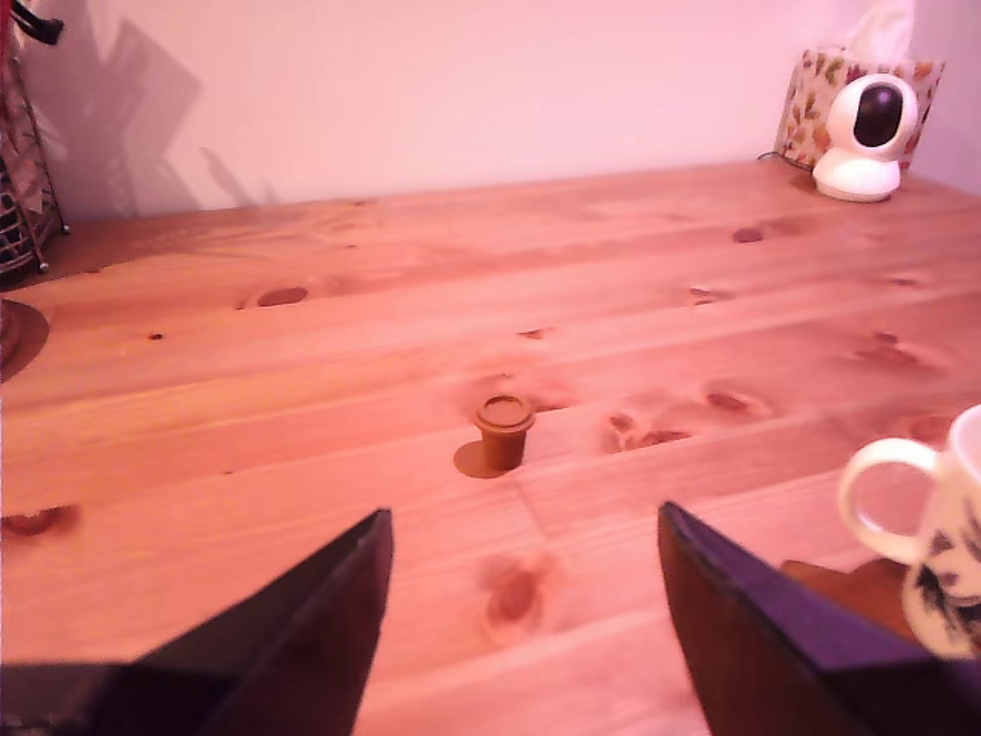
Suppose the brown coffee capsule seen at x=506, y=417 and the cup seen at x=941, y=586 swapped positions. From the camera's view, which side of the cup seen at x=941, y=586 would the brown coffee capsule seen at x=506, y=417 sit on, right or left?

right

Would a gripper moving from the brown coffee capsule seen at x=506, y=417 to the cup seen at x=941, y=586 need to go rightward in the frame?

yes

